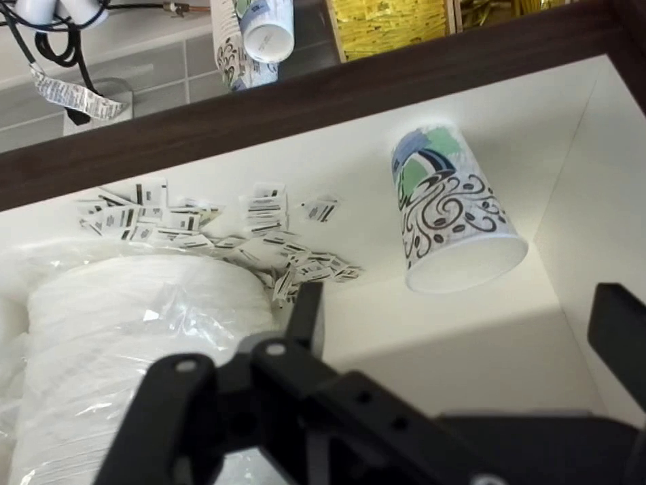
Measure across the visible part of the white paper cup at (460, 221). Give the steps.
Real size ≈ 12.3 cm
Endpoints: (449, 126), (469, 287)
Apparent size = √((469 - 449)² + (287 - 126)²) = 162 px
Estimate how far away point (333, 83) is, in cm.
37.9
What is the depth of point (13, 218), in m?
0.38
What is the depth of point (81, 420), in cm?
36.4
